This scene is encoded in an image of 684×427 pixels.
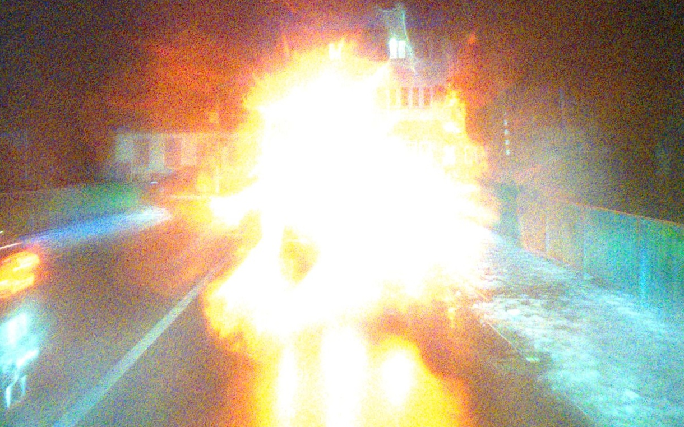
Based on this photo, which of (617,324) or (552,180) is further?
(552,180)

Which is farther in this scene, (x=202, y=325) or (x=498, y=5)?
(x=498, y=5)

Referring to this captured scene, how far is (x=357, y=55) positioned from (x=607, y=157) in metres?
40.0

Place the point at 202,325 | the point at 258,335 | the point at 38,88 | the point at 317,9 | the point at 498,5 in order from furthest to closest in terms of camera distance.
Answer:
the point at 38,88 → the point at 317,9 → the point at 498,5 → the point at 202,325 → the point at 258,335

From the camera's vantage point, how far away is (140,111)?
256ft

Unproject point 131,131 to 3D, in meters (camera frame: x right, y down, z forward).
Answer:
(-14.52, -5.37, 62.28)

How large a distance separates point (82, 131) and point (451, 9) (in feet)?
191

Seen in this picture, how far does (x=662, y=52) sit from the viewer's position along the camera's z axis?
22.0 m

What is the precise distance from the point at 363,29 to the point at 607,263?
51065 mm

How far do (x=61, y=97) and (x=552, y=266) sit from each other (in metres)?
70.2

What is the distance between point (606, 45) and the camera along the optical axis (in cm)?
2494

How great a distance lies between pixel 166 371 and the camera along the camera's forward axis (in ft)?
22.7

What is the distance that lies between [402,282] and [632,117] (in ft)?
35.3

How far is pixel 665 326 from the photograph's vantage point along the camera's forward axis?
27.4 feet

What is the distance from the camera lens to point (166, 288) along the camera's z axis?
11.3 m

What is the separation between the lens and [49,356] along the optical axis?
6215mm

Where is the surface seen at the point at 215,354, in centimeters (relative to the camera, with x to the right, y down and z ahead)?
(-103, 109, 740)

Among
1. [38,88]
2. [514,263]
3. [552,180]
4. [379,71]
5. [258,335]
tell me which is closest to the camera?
[258,335]

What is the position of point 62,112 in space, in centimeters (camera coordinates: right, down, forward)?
(-2353, -812, 7589)

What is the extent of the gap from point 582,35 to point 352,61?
34.7m

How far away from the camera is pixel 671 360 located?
7055mm

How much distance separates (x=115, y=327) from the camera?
340 inches

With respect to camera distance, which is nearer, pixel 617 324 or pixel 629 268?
pixel 617 324
